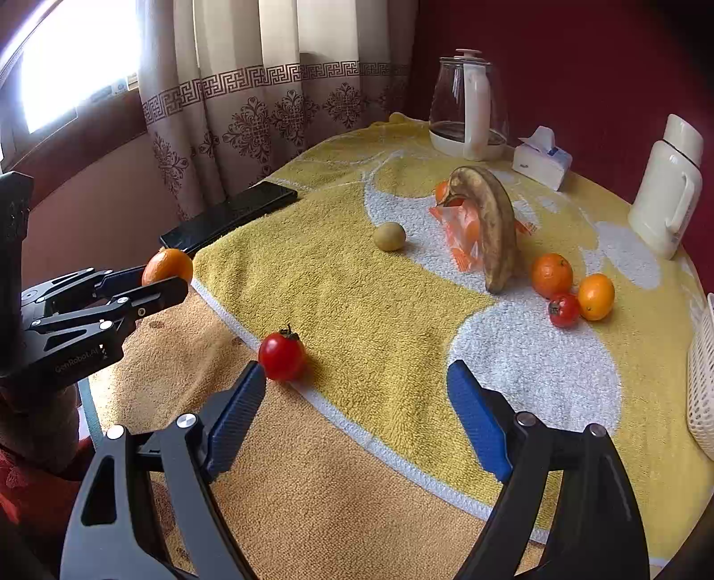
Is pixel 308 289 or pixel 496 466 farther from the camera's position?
pixel 308 289

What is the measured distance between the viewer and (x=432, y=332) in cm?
18.2

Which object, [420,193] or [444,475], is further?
[420,193]

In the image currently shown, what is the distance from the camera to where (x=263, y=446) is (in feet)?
0.435

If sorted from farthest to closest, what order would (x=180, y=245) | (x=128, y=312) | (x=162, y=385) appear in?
(x=180, y=245) > (x=162, y=385) > (x=128, y=312)

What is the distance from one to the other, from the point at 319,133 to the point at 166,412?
32.21 inches

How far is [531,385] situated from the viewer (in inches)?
5.72

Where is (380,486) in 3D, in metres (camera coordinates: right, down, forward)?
(0.014, 0.101, 0.116)

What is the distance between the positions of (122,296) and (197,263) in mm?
121

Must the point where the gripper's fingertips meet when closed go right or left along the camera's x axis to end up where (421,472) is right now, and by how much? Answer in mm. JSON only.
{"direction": "right", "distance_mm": 34}

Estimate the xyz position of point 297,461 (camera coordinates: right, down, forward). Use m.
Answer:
(-0.031, 0.092, 0.128)

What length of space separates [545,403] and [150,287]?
0.842 ft

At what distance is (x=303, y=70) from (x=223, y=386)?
817 mm

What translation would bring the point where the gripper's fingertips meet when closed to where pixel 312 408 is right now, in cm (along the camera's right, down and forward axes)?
(-2.6, 3.2, 2.1)

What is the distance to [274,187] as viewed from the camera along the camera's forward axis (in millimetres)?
329

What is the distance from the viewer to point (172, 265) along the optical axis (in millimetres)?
152

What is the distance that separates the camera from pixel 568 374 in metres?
0.145

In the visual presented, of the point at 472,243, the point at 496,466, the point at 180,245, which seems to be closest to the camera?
the point at 496,466

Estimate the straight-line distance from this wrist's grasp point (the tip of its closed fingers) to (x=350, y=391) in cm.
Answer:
3.1

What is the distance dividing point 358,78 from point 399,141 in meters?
0.393

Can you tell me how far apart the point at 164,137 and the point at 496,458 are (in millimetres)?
575

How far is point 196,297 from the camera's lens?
21.3 centimetres

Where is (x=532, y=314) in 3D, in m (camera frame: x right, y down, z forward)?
(0.142, 0.018, 0.184)

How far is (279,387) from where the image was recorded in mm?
160

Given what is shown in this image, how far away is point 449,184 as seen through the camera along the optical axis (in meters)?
0.238

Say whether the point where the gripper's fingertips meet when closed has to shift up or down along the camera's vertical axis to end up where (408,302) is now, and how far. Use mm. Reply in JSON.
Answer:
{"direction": "up", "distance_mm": 29}

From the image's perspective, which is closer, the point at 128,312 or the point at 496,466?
the point at 496,466
